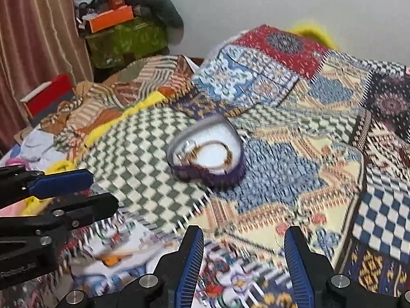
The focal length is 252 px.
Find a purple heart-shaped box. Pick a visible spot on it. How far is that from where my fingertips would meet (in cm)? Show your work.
Where the fingertips would meet: pixel (242, 241), depth ≈ 12.9 cm
Purple heart-shaped box: pixel (225, 177), depth ≈ 29.7 cm
Ahead = object depth - fingertip depth = 29.7 - 12.9 = 16.8 cm
Right of the fingertips ≈ -1.9 cm
Down from the fingertips ≈ -3.0 cm
Total distance = sqrt(ahead^2 + right^2 + down^2) = sqrt(16.8^2 + (-1.9)^2 + (-3.0)^2) = 17.2 cm
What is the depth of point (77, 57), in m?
1.391
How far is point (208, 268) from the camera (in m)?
0.209
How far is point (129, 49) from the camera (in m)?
1.349
